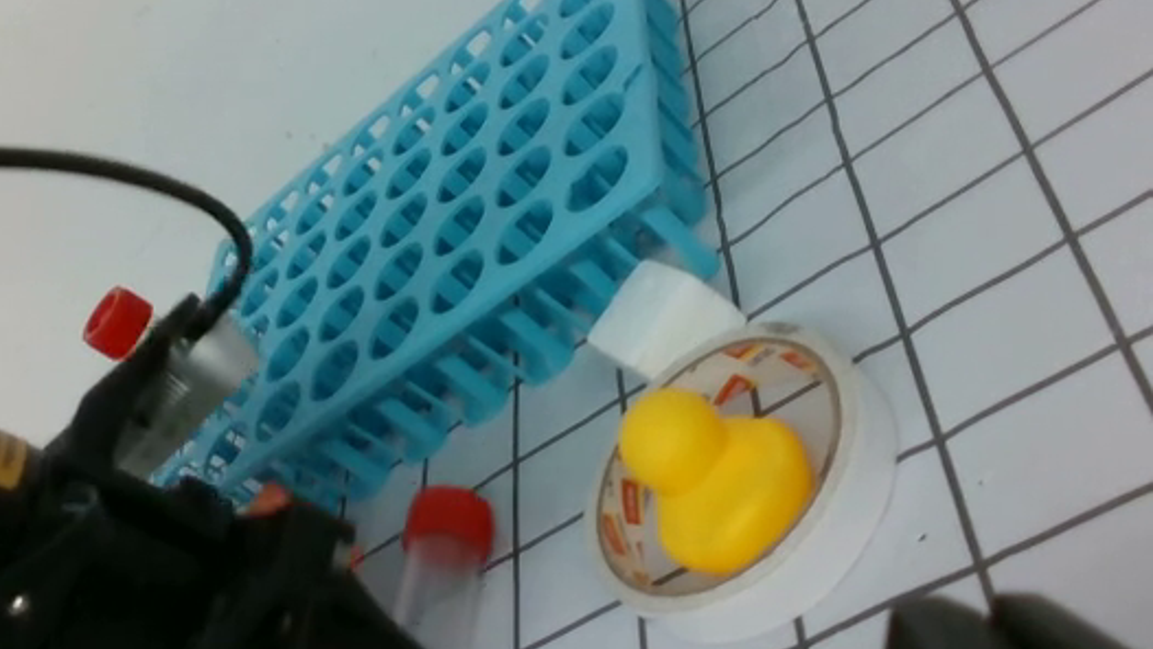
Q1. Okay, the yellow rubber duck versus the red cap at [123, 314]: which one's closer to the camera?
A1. the yellow rubber duck

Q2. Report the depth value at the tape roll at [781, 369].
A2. 370 millimeters

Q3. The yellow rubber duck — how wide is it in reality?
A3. 48 millimeters

